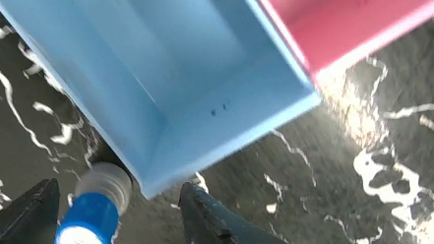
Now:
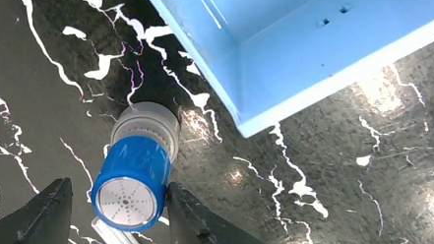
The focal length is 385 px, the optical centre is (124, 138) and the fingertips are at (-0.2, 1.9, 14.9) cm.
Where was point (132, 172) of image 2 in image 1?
[84, 223]
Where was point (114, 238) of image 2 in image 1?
out of view
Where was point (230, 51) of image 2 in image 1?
[152, 132]
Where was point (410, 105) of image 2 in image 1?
[300, 165]
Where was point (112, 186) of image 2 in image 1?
[69, 233]
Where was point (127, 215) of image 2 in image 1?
out of view
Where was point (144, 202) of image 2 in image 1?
out of view
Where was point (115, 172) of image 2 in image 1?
[73, 222]
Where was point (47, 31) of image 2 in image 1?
[22, 106]
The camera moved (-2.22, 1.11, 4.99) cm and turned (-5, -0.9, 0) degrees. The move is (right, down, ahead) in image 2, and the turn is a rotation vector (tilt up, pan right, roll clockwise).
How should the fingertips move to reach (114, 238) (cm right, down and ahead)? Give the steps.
Same point in image 1: out of view, so can't triangulate
Depth ≈ 22.4 cm
Right of the camera = (x − centre x) × depth ÷ focal length = (114 − 124) × 22.4 ÷ 385 = -0.6 cm
Down from the camera = (y − centre y) × depth ÷ focal length = (238 − 138) × 22.4 ÷ 385 = 5.8 cm
From the fingertips = (right, down, depth) − fingertips = (-0.6, 5.8, 22.4) − (-0.2, 1.9, 14.9) = (-0.4, 3.9, 7.5) cm
Between the fingers? no
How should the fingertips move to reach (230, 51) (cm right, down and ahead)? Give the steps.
Same point in image 1: (152, 132)
Lens distortion: small
Without the rotation = (152, 132) rotated by (5, 0.9, 0) degrees = (158, 98)
Shift in x = 158 − 230 = -72 px
Pixels from centre = 158 − 124 = 34 px
Depth = (focal length × move right − pixels from centre × move ahead) ÷ shift = (385 × (-2.22) − 34 × 4.99) ÷ (-72) = (-854.7 − 169.66) ÷ (-72) = -1024.36 ÷ (-72) = 14.2 cm
Right of the camera = (x − centre x) × depth ÷ focal length = (230 − 124) × 14.2 ÷ 385 = 3.9 cm
Down from the camera = (y − centre y) × depth ÷ focal length = (51 − 138) × 14.2 ÷ 385 = -3.2 cm
From the fingertips = (right, down, depth) − fingertips = (3.9, -3.2, 14.2) − (-0.2, 1.9, 14.9) = (4.1, -5.1, -0.7) cm
Between the fingers? no
